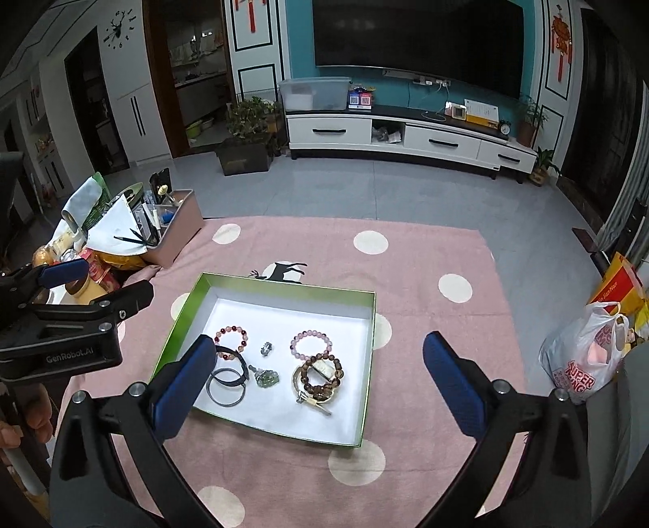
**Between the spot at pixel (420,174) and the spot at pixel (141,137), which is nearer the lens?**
The spot at pixel (420,174).

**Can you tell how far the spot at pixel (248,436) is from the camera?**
0.9 feet.

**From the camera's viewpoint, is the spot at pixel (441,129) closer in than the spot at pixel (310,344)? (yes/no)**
No.

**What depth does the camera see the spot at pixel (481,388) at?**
0.2 feet.

